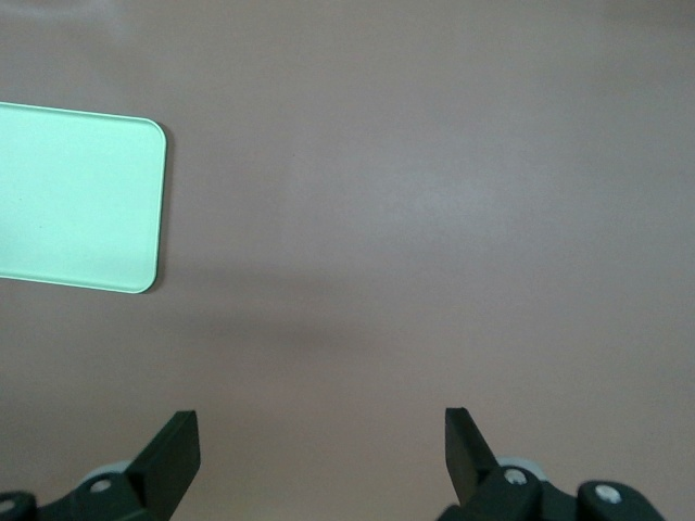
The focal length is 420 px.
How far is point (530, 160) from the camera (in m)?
0.610
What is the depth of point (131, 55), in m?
0.621
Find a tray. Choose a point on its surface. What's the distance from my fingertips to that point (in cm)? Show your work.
Where the fingertips would meet: pixel (322, 415), depth ≈ 16.4 cm
Tray: pixel (80, 173), depth ≈ 63.8 cm
Forward = object depth − fingertip depth = 63.8 − 16.4 = 47.4 cm
Right of the fingertips ≈ -40.1 cm
Down from the fingertips ≈ -19.6 cm
Straight-line distance = √(forward² + right² + down²) = √(47.4² + (-40.1)² + (-19.6)²) = 65.1 cm
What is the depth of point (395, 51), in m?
0.605
